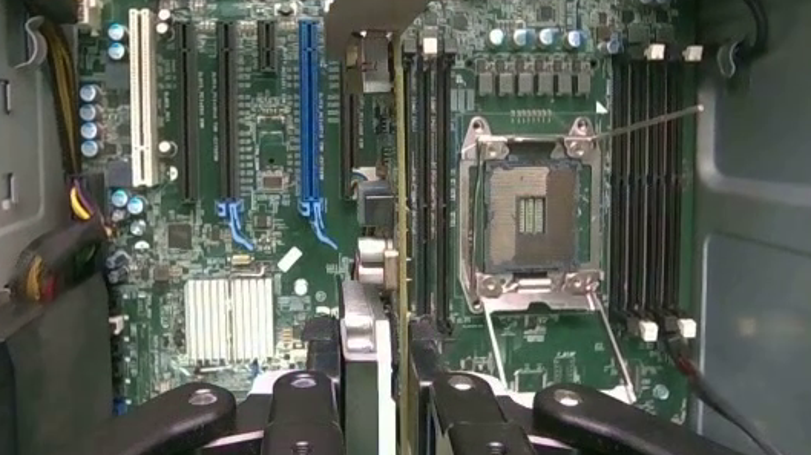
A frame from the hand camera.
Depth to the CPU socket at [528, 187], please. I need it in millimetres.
around 315 mm

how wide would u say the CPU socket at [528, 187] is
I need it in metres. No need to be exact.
around 0.08 m

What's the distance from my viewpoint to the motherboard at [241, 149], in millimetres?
around 307 mm

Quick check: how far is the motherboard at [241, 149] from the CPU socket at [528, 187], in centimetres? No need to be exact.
around 15 cm

